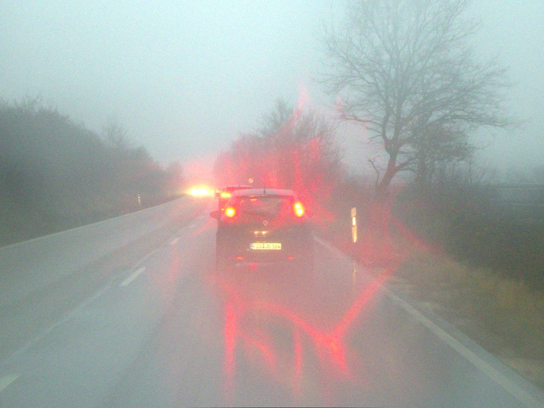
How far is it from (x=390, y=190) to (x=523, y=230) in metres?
3.79

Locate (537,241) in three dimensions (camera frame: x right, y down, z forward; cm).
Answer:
(533, 74, 2333)

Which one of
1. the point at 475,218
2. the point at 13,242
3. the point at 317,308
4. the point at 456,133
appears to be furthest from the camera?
the point at 456,133

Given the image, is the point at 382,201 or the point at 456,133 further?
the point at 456,133

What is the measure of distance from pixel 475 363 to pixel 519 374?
0.62 metres

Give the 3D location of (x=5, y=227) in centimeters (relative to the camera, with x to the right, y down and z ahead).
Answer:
(-661, 57, 2890)

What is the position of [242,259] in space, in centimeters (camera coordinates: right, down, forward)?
(-47, 88, 1865)

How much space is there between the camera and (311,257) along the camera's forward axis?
735 inches

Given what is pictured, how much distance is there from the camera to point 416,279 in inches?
737

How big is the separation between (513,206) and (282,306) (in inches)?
579

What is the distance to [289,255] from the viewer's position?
735 inches

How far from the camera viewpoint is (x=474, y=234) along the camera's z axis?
31846 millimetres

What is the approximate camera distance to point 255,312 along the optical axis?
738 inches

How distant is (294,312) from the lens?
1855 cm

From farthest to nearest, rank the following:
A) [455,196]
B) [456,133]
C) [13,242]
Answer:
[456,133] → [455,196] → [13,242]

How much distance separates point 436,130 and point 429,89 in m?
1.81

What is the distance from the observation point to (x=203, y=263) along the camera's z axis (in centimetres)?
1883

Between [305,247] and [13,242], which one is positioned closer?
[305,247]

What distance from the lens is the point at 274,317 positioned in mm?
18594

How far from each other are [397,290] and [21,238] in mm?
13825

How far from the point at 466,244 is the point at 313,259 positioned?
1302cm

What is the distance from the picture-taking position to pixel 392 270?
820 inches

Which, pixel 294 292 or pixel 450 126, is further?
pixel 450 126
